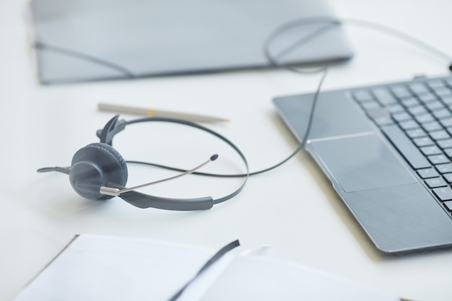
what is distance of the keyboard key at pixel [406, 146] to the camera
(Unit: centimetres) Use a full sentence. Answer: Along the camera's viewing axis, the keyboard key at pixel [406, 146] is 81 centimetres out.
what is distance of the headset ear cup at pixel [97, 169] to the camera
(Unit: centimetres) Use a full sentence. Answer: Along the camera's viewing axis, the headset ear cup at pixel [97, 169] is 72 centimetres out.
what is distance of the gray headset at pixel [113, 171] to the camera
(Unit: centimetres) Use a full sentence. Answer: Along the camera's viewing axis, the gray headset at pixel [113, 171] is 73 centimetres out.
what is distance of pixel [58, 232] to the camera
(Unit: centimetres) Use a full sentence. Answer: Along the camera's viewing axis, pixel [58, 232] is 71 centimetres out.
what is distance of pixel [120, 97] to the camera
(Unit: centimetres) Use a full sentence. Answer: Along the camera's viewing axis, pixel [120, 97] is 91 centimetres out.
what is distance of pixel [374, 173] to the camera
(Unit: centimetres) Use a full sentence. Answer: Along the camera's viewing axis, pixel [374, 173] is 77 centimetres out.
